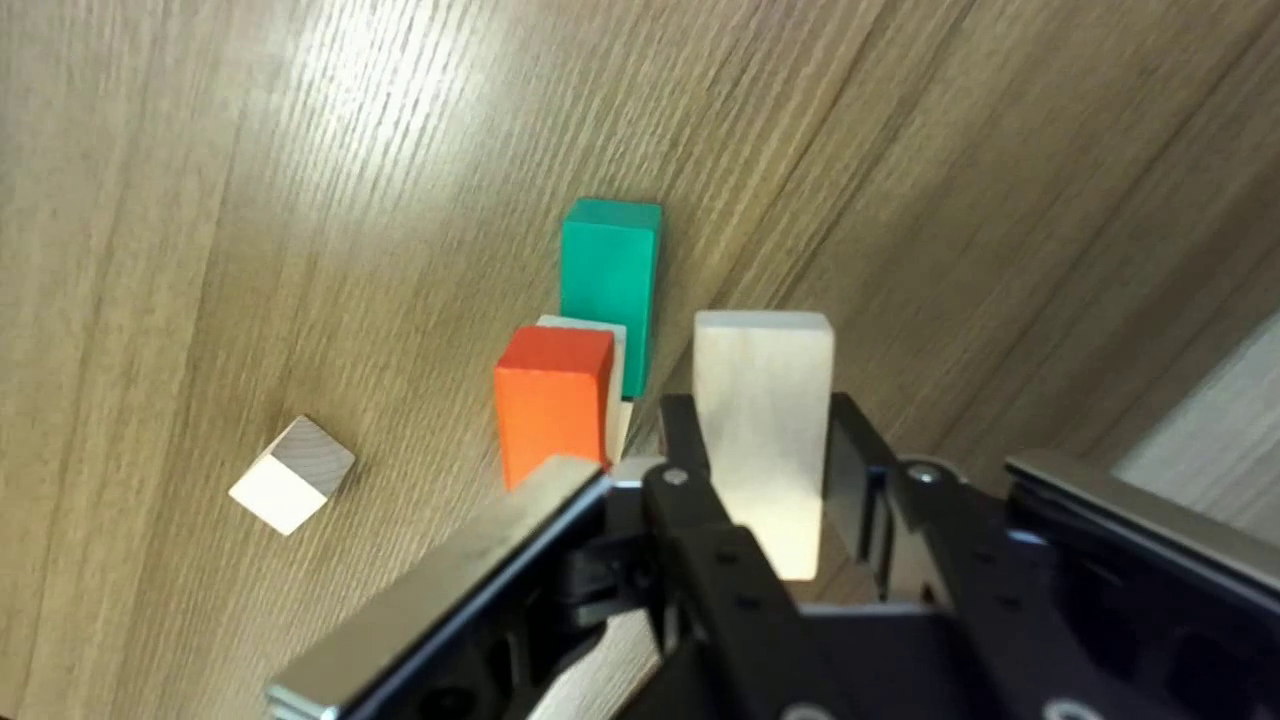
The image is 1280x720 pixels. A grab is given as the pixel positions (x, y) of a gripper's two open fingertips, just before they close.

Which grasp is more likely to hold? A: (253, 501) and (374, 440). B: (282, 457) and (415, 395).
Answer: A

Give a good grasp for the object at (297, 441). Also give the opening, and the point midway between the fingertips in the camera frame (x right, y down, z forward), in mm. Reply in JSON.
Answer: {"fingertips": [[232, 471], [384, 466]], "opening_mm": 69, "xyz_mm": [-141, 45, 310]}

